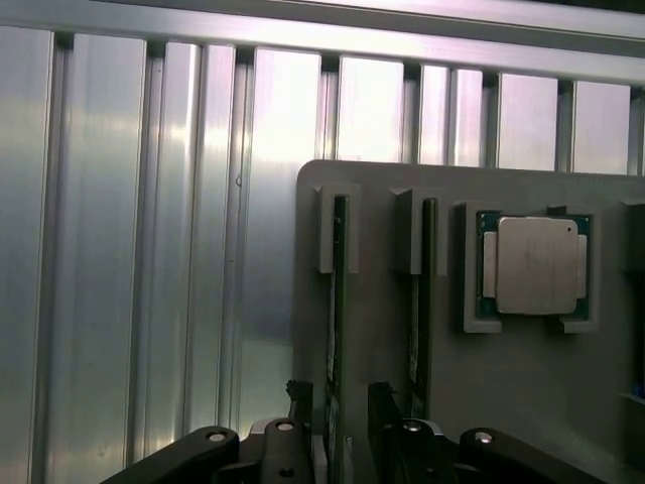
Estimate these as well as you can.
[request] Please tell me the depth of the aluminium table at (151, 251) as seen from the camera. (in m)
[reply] It's 0.180m away.
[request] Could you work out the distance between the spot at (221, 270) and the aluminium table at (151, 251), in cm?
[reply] They're about 3.3cm apart.
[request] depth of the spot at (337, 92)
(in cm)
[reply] The depth is 19.0cm.
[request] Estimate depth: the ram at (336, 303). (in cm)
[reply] 16.4cm or so.
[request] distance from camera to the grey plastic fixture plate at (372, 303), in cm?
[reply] 17.9cm from the camera.
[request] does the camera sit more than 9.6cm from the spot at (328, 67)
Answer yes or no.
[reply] Yes
